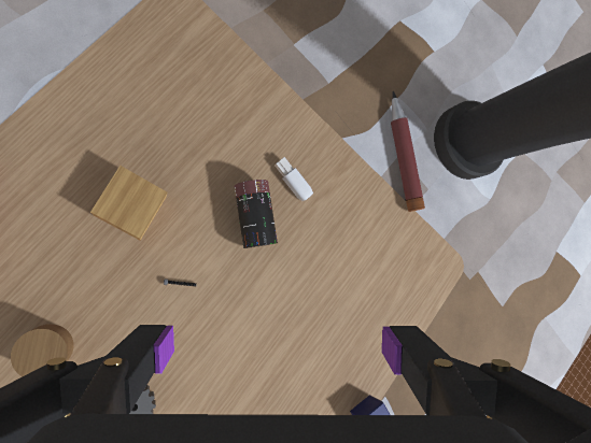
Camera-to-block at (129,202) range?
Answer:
35.6 cm
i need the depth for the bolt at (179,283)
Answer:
38.3 cm
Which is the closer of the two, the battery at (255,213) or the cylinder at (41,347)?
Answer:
the cylinder
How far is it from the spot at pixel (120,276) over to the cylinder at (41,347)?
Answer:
8.3 cm
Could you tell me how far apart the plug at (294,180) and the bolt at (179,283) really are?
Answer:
15.0 cm
